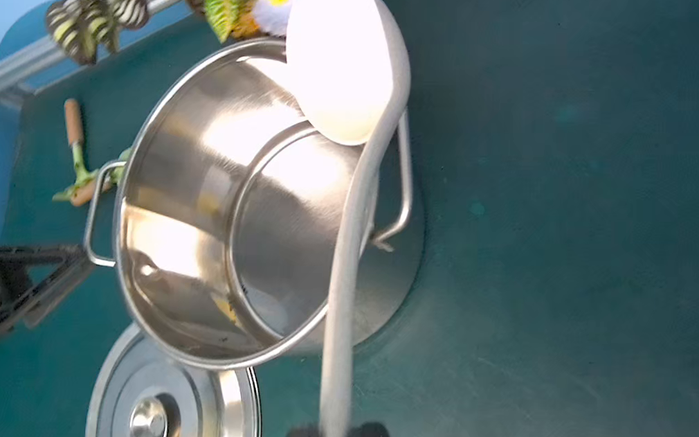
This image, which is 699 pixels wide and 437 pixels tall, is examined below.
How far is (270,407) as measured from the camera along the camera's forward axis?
1.677 ft

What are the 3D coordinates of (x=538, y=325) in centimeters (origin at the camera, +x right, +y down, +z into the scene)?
(16.7, 8.8, 42.9)

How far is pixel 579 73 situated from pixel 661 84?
0.07 m

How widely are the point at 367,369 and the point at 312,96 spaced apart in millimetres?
300

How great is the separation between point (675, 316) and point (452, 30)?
13.32 inches

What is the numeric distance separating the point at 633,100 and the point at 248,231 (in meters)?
0.42

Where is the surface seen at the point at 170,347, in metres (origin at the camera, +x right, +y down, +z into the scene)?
(-0.143, 0.094, 0.365)

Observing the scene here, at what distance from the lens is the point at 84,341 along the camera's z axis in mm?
645

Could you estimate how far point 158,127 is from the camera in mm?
449

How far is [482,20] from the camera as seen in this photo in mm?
521

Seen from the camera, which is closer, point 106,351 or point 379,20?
point 379,20

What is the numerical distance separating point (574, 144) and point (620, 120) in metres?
0.04

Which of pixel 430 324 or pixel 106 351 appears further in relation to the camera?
pixel 106 351

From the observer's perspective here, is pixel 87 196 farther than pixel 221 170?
Yes

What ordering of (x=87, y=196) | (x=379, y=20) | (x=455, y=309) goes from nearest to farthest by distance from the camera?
(x=379, y=20) → (x=455, y=309) → (x=87, y=196)

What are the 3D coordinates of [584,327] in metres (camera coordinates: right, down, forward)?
(0.200, 0.085, 0.416)

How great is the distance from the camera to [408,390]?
460 mm

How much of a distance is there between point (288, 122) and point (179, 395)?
0.33m

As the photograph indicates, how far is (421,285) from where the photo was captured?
1.571ft

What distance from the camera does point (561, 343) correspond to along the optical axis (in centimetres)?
41.9

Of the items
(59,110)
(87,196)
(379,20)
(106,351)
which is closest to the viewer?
(379,20)

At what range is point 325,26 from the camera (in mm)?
247

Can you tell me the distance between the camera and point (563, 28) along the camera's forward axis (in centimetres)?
48.4
